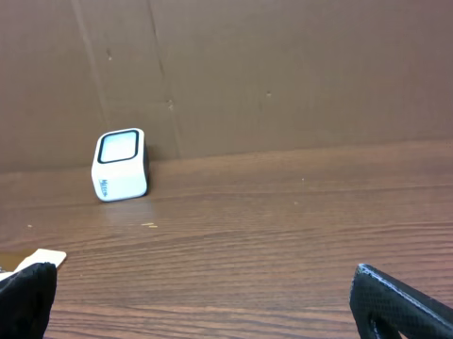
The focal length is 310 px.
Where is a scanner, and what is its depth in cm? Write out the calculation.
Position in the image: (120, 164)
Edges: (92, 169), (147, 161)
Size in the image = sqrt((147 - 92)**2 + (169 - 161)**2) = 56 px
True size ~ 9.3 cm
Depth = focal length * true size / size in the image = 310 * 9.3 / 56 = 51.5 cm
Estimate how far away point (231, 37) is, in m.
0.541
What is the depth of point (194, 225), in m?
0.431
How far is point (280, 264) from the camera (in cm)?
34.2
